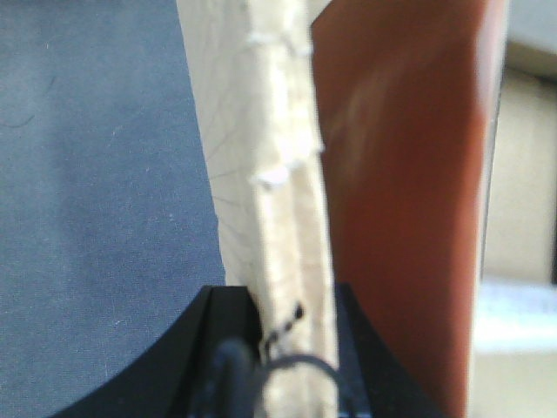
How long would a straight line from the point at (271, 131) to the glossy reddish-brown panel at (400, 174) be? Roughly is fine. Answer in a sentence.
Between the point at (271, 131) and the glossy reddish-brown panel at (400, 174), the distance is 7 centimeters.
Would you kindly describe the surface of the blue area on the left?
It is a muted dark blue with small light specks and a few thin, thread-like marks.
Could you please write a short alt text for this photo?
Close-up of a creased, cream-coloured item between dark gripper jaws, with a blue surface on the left and a blurry reddish-brown panel on the right.
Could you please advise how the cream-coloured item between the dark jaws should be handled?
Please grip it gently and move it slowly, as it looks soft and could crease or slip.
